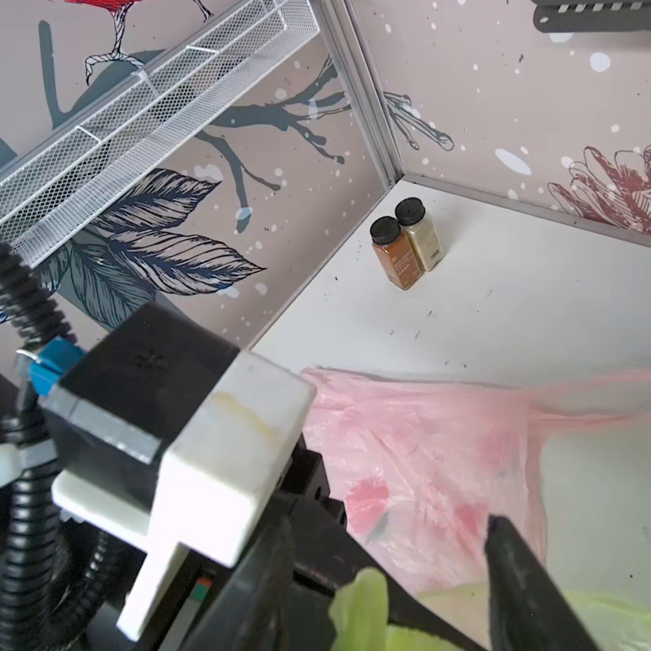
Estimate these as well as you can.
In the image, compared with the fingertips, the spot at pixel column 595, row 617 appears lower.
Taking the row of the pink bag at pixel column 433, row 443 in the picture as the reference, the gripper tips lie below it.
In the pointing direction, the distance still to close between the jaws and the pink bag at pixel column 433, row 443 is 32.6 cm.
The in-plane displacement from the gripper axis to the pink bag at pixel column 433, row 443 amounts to 5.6 cm to the right and 29.6 cm down.
